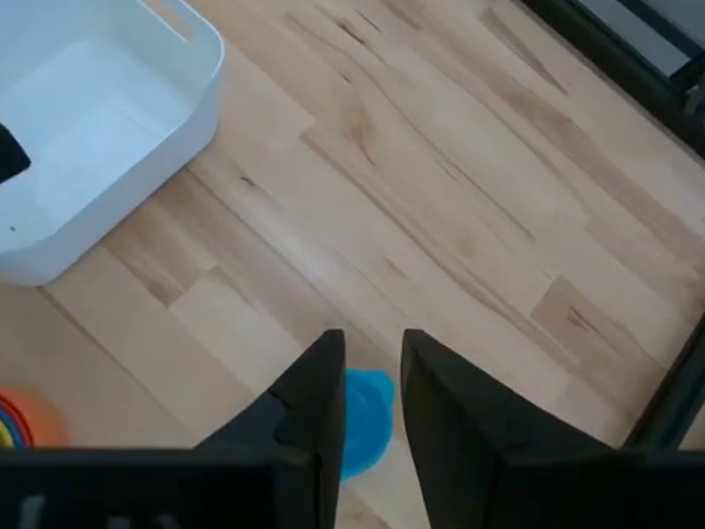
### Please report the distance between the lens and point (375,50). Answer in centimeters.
40.7 cm

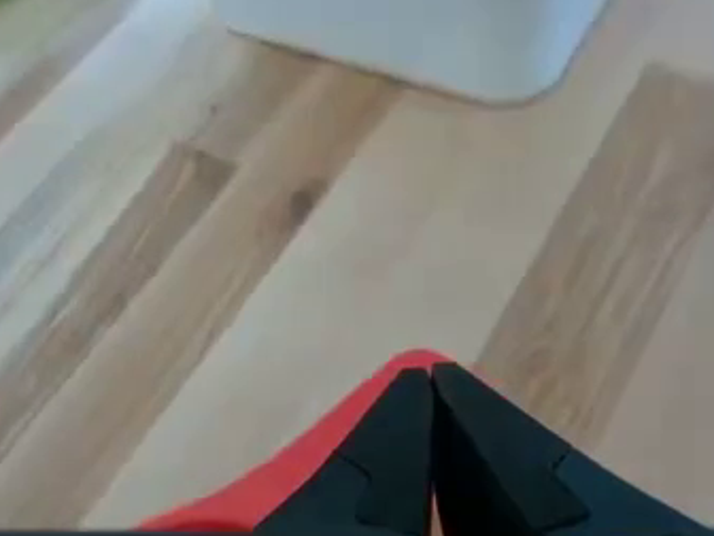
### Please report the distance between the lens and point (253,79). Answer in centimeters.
35.0 cm

